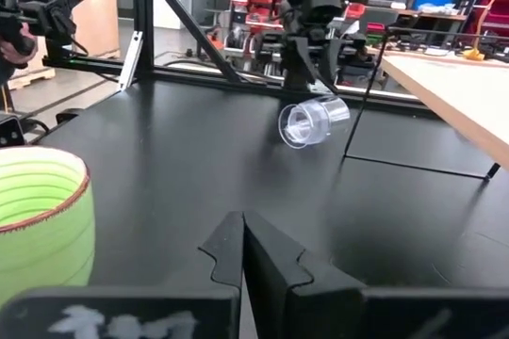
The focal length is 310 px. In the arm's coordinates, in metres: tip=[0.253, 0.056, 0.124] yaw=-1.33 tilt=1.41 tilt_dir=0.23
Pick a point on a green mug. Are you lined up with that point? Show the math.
Green mug: pixel (0, 205)
Going straight down, the gripper lands: below the picture
Gap right in the picture ~ -0.145 m
Gap up in the picture ~ 0.076 m
Picture right, in the arm's axes = (cos(yaw), sin(yaw)) = (cos(-1.33), sin(-1.33)) = (0.238, -0.971)
Picture up, in the arm's axes = (-sin(yaw), cos(yaw)) = (0.971, 0.238)
Move = gap right * picture right + gap up * picture up = -0.145 * (0.238, -0.971) + 0.076 * (0.971, 0.238) = (0.039, 0.159) m
New position = tip + move = (0.253, 0.056) + (0.039, 0.159) = (0.292, 0.215) m
Distance to move = sqrt(0.039**2 + 0.159**2) = 0.164 m
Lined up (within 0.02 m)? 0.164 >= 0.02, so no
